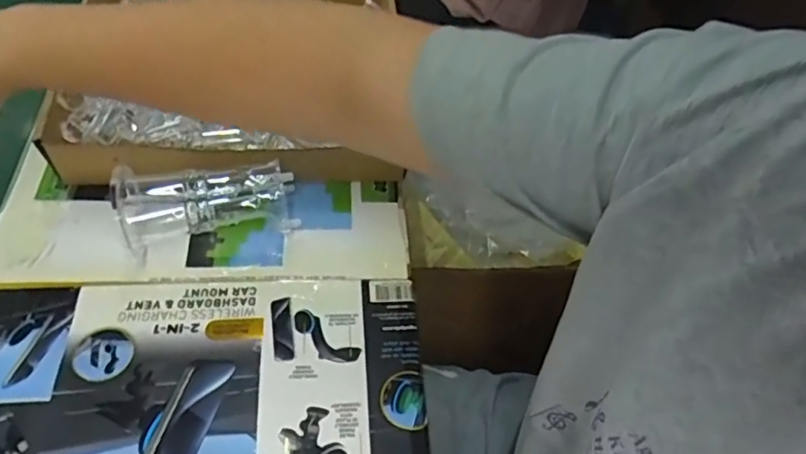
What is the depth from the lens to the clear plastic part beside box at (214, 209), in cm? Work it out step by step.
Edges: (111, 204), (294, 185)
True size parallel to the image plane ≈ 15.0 cm
Size in pixels = √((294 - 111)² + (204 - 185)²) = 184 px
Focal length ≈ 570 px
Distance from the camera = focal length × true size / size in pixels = 570 × 15.0 / 184 = 46.5 cm
